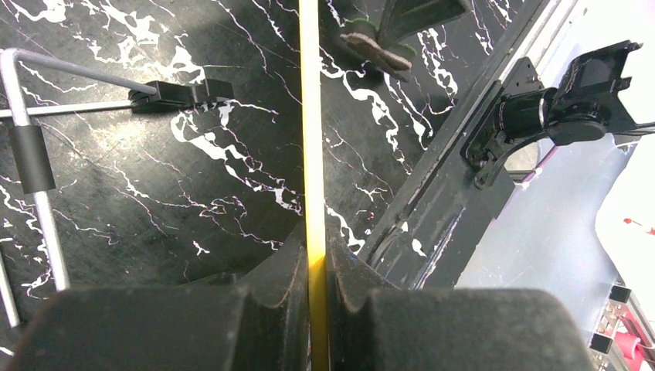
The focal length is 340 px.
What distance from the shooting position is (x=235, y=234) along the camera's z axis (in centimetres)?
28.8

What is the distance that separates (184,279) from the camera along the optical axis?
10.58 inches

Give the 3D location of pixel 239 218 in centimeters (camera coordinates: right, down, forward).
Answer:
(-7.1, 2.6, 28.9)

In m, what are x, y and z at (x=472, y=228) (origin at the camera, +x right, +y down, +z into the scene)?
(0.198, 0.052, 0.437)

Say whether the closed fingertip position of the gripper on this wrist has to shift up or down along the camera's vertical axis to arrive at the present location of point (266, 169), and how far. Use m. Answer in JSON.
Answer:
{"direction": "up", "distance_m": 0.035}

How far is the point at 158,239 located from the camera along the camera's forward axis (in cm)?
25.9

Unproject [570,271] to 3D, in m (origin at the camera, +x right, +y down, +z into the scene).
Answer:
(0.427, 0.142, 0.566)

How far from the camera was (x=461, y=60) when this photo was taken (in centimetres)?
42.0

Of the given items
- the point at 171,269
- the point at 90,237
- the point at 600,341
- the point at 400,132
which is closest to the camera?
the point at 90,237

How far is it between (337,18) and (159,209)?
0.803ft

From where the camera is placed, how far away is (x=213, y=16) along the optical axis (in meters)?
0.27

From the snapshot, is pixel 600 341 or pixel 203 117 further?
pixel 600 341

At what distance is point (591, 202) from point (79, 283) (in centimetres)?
75.2

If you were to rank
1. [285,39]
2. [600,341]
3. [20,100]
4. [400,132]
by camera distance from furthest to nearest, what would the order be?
[600,341]
[400,132]
[285,39]
[20,100]

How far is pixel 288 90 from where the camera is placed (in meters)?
0.31

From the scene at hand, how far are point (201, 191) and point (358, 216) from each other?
15.9 cm

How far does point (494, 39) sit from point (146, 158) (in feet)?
1.50

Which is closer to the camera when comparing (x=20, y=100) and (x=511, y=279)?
(x=20, y=100)

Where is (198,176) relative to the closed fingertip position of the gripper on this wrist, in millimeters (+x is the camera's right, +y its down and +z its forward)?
(-98, -28, 123)

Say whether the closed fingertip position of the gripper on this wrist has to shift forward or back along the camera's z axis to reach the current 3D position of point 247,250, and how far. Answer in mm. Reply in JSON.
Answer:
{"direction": "forward", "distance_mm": 144}

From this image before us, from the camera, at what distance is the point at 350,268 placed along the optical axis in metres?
0.09

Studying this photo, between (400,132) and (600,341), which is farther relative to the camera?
(600,341)

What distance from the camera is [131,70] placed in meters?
0.25

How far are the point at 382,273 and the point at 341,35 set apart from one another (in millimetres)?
249

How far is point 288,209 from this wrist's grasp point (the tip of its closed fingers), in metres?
0.16

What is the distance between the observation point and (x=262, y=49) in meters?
0.29

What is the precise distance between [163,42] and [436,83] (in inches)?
11.70
